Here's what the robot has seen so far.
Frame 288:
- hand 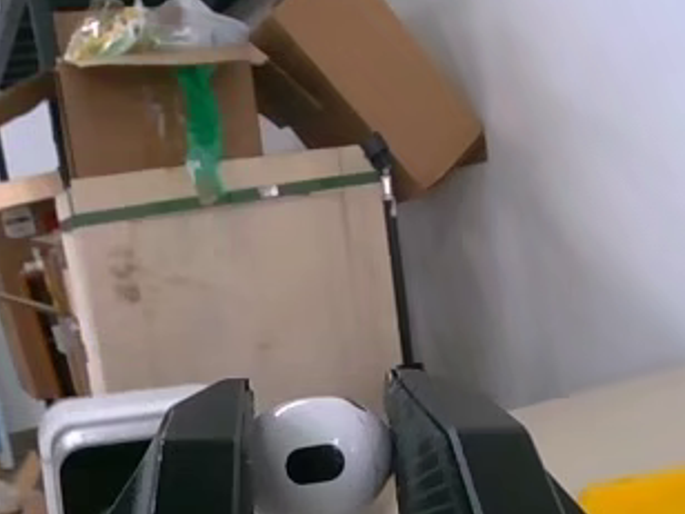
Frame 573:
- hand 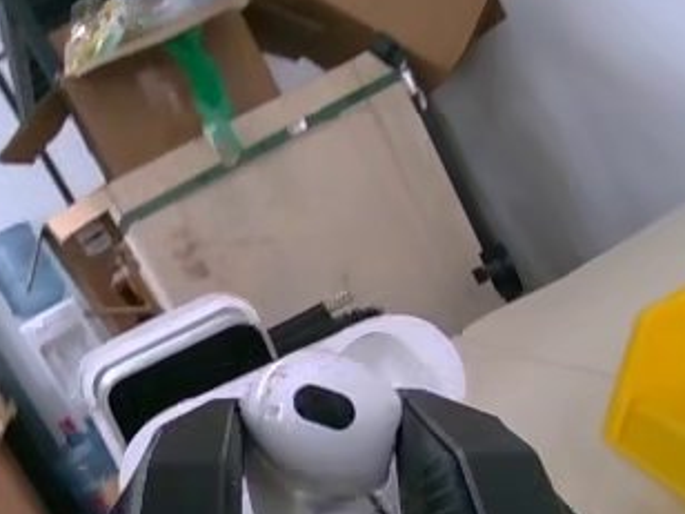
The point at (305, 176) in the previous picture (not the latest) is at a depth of 115 cm.
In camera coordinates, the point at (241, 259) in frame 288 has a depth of 112 cm.
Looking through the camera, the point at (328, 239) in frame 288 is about 118 cm away.
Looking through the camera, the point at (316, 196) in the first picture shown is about 117 cm away.
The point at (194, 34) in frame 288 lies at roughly 108 cm from the camera.
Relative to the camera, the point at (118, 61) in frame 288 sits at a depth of 103 cm.
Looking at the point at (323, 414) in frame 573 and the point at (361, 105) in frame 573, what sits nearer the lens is the point at (323, 414) in frame 573.
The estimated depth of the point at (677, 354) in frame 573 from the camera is 43 cm.
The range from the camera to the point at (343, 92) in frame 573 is 116 cm.
